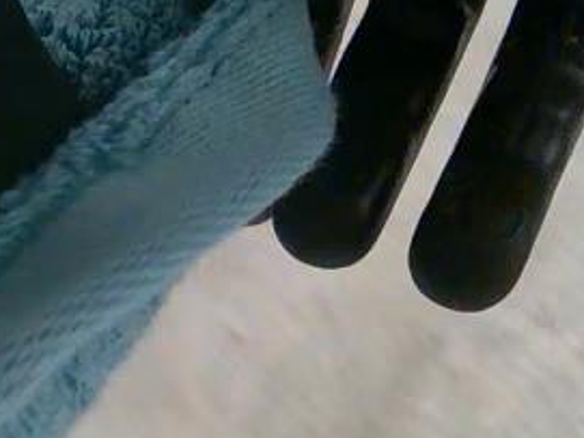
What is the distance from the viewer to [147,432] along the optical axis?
2.544 ft

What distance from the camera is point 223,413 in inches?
30.04

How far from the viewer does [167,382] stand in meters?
0.790

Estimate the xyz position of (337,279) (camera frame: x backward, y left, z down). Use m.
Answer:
(-0.786, -0.041, 0.056)

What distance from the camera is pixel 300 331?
776mm

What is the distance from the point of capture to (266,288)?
2.634 feet

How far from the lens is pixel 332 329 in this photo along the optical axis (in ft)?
2.520

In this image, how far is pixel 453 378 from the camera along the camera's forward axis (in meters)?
0.721

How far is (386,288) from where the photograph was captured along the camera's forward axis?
0.770 metres

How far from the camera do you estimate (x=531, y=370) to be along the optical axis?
2.321ft
